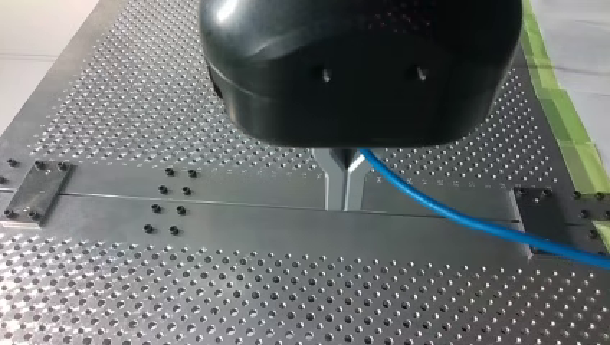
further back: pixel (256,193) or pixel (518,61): Pixel (518,61).
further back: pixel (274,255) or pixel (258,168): Pixel (258,168).
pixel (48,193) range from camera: 0.55 meters.
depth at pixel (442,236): 0.52 meters.
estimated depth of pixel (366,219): 0.53 meters.
